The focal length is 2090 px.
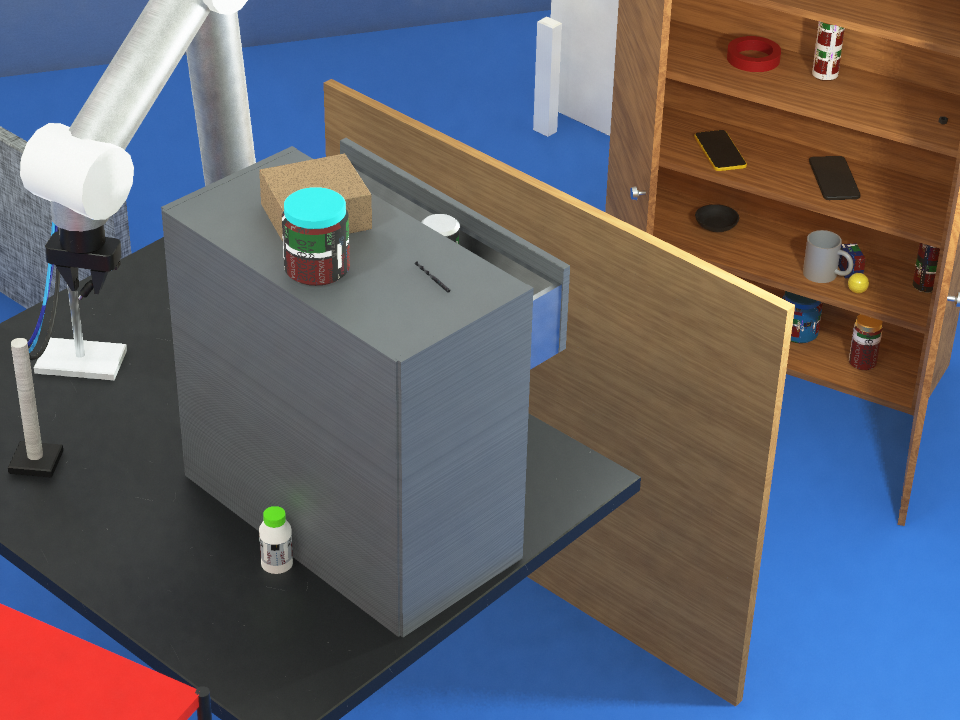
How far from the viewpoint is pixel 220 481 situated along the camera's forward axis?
2993 millimetres

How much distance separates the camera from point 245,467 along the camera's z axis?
2921 mm

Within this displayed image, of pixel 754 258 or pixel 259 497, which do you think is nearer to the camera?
pixel 259 497

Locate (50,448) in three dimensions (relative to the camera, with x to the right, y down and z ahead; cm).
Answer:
(-63.5, 13.1, 308.8)

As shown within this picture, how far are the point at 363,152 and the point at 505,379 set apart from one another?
0.439 m

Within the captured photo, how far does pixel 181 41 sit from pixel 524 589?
4.967 ft

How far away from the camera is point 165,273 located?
3479mm

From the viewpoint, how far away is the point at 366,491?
8.884 ft

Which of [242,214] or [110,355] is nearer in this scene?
[242,214]

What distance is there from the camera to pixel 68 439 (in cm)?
312.8

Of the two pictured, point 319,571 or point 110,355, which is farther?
point 110,355

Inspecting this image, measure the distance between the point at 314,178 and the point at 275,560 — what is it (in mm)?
538

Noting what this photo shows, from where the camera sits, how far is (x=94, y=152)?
2.727 meters

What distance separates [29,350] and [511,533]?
0.744m

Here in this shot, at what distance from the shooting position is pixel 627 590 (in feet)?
12.428

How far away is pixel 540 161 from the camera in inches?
204.11

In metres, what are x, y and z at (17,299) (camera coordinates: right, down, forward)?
(-1.031, -0.135, 4.653)
